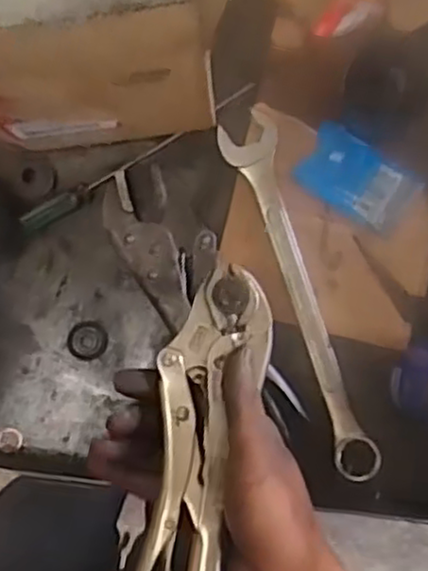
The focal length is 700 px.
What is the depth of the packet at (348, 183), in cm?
51.4
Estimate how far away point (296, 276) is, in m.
0.486
